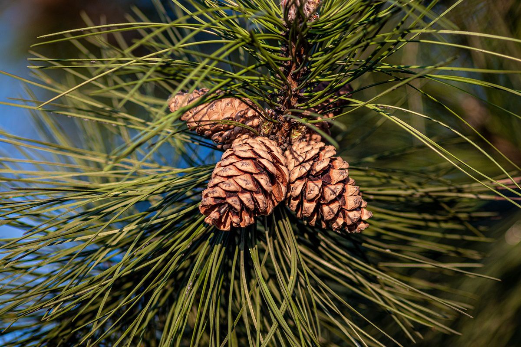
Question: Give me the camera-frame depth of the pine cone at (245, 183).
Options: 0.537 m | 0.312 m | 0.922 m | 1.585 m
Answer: 0.312 m

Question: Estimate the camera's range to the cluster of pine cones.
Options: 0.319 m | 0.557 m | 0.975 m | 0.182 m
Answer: 0.319 m

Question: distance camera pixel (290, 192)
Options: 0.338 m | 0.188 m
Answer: 0.338 m

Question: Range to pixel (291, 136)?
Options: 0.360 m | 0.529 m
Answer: 0.360 m

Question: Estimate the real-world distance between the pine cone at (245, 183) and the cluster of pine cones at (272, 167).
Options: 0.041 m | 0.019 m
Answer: 0.019 m

